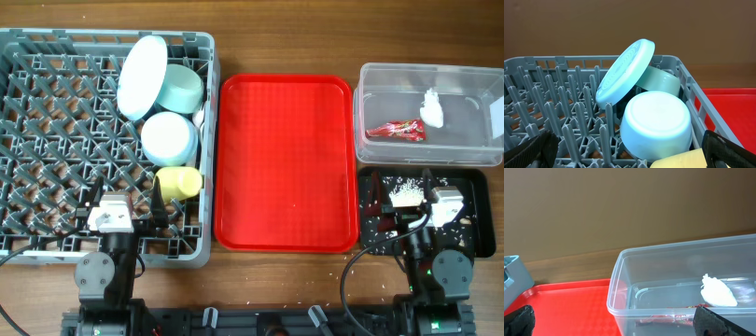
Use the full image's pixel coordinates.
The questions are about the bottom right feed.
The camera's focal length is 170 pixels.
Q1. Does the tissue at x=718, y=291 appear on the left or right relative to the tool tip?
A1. right

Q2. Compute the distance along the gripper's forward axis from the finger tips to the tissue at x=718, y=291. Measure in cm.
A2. 16.3

